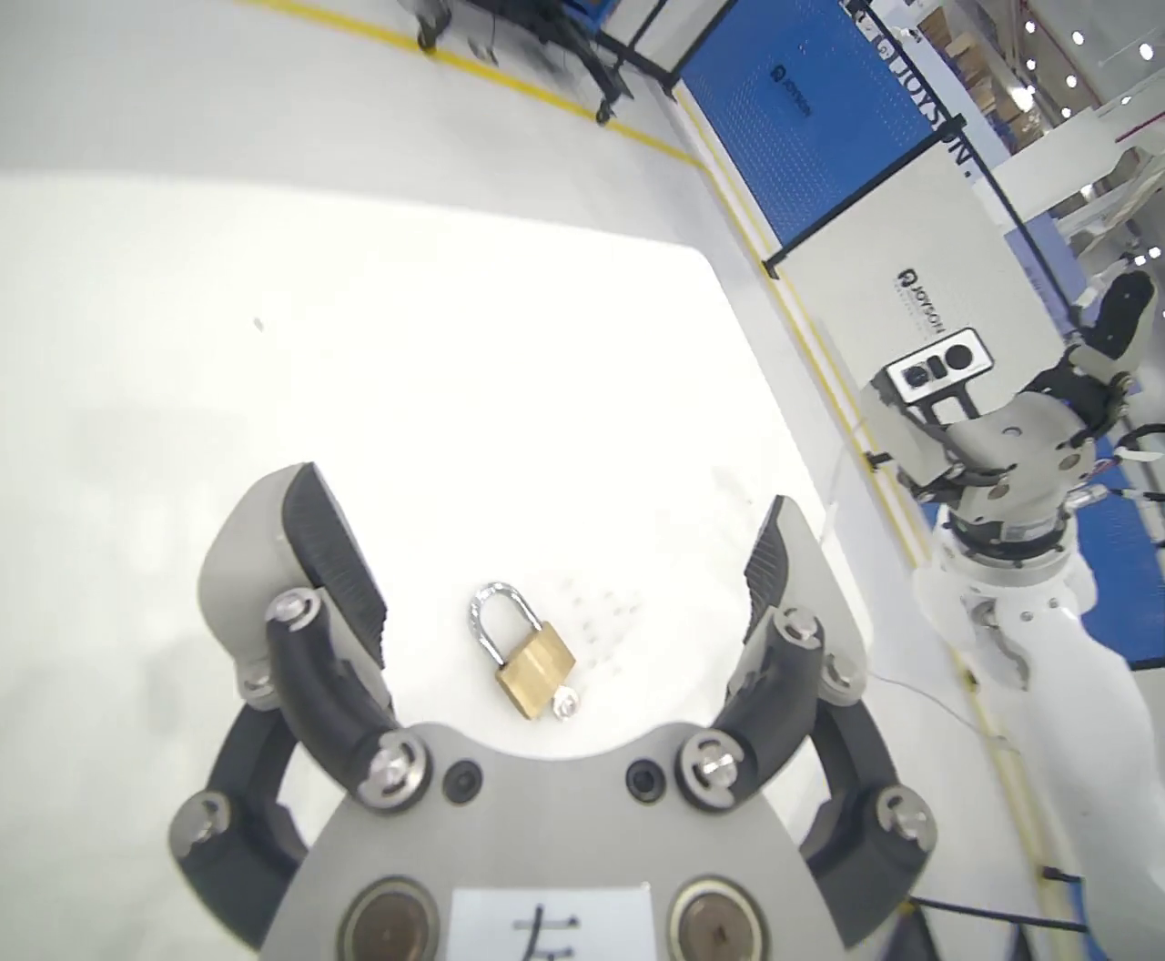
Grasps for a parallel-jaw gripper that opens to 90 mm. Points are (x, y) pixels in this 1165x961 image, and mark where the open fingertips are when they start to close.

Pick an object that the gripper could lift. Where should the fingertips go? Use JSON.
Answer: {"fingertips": [[482, 698], [556, 617]]}

